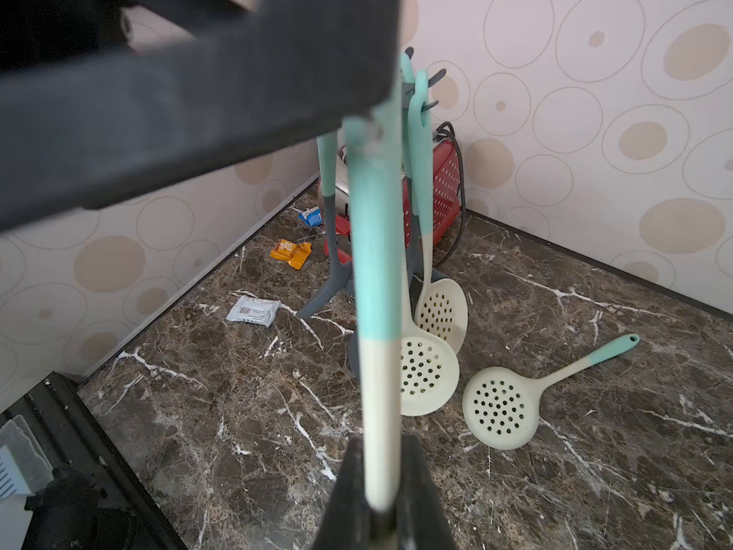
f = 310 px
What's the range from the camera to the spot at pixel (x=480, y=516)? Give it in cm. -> 38.9
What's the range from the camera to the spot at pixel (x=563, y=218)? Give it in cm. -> 61.0
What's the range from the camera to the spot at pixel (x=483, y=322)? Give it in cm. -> 53.9
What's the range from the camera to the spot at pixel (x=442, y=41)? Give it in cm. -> 54.4
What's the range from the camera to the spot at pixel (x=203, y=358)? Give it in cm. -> 56.3
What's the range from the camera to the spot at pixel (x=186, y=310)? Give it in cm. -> 62.6
